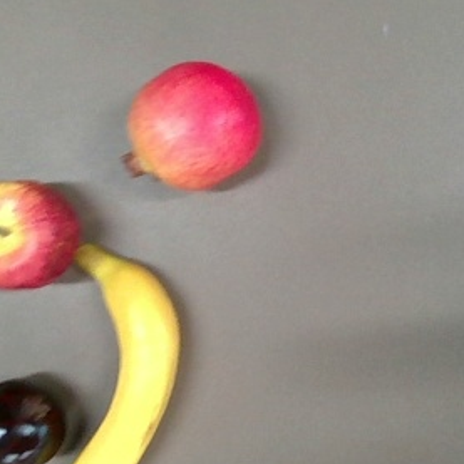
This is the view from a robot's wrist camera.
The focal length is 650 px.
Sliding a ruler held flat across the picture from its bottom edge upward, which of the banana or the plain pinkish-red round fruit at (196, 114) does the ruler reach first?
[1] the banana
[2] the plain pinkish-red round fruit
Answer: [1] the banana
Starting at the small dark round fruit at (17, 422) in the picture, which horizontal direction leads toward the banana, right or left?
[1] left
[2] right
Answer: [2] right
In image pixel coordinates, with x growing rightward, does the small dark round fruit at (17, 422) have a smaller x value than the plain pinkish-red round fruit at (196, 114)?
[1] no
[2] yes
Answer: [2] yes
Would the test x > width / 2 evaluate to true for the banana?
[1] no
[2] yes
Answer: [1] no
